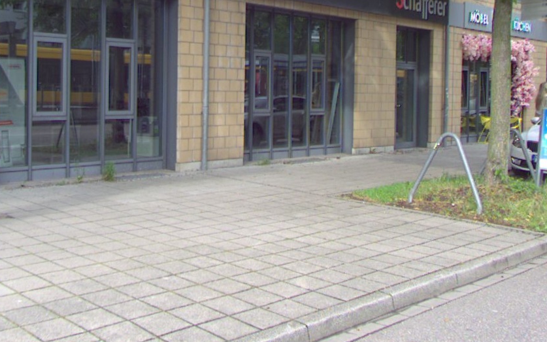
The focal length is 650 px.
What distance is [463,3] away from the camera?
18.3 meters

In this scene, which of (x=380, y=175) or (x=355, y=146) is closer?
(x=380, y=175)

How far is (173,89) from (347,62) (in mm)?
5345

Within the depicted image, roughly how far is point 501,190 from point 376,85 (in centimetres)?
627

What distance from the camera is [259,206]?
8.18m

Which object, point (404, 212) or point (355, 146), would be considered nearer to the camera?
point (404, 212)

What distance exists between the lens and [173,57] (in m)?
11.0

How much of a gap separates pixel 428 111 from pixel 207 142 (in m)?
8.23

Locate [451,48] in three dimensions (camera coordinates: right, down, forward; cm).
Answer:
(463, -314, 1788)

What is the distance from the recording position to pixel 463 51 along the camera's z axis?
1852 cm

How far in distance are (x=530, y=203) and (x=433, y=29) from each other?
30.9 feet

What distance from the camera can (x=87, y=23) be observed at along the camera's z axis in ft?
62.0

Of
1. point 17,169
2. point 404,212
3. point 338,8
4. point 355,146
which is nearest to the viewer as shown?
point 404,212

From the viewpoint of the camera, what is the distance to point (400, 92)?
1903cm

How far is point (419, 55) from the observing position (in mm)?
17583

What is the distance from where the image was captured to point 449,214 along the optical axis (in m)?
8.36

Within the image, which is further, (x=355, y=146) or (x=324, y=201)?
(x=355, y=146)

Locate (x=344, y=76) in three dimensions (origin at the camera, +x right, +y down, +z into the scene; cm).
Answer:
(156, -207, 1503)

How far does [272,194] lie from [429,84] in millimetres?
9733

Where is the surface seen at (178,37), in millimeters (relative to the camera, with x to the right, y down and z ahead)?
(-1609, -2188, 10853)

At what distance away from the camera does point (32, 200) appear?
7851 mm

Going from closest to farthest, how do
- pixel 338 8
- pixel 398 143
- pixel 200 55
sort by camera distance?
1. pixel 200 55
2. pixel 338 8
3. pixel 398 143

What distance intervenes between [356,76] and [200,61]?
15.8 ft
